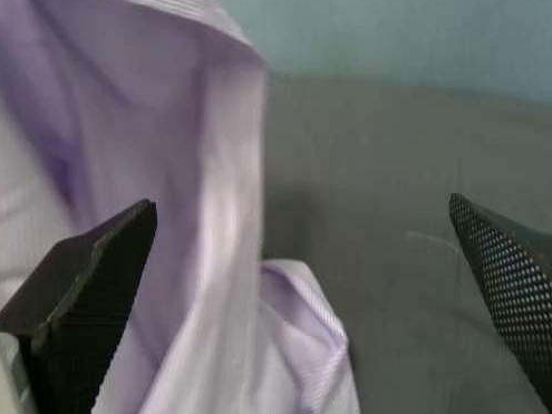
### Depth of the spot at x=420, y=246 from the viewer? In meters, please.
0.353 m.

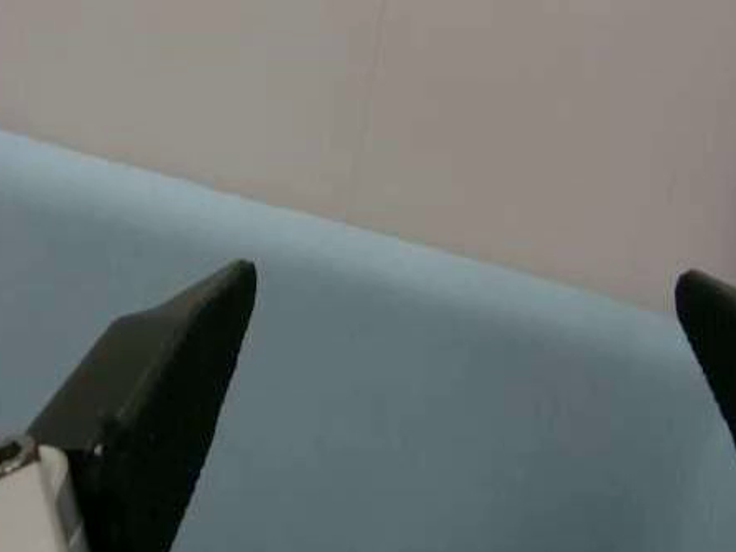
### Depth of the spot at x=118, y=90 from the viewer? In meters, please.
0.650 m.

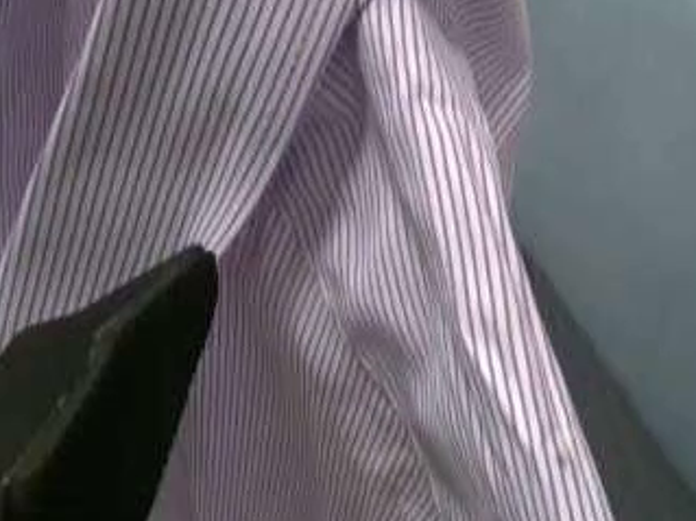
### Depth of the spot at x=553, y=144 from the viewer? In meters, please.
0.834 m.

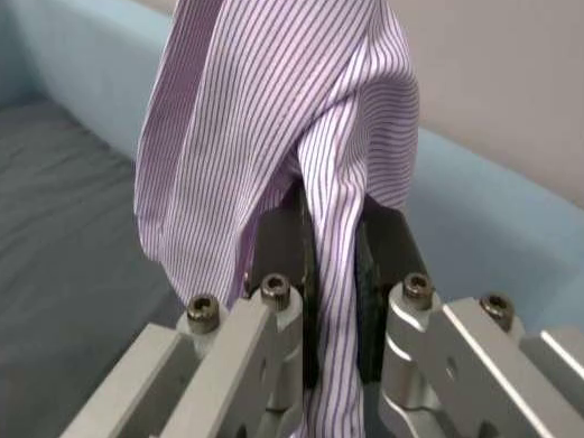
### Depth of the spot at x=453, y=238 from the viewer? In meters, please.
0.651 m.

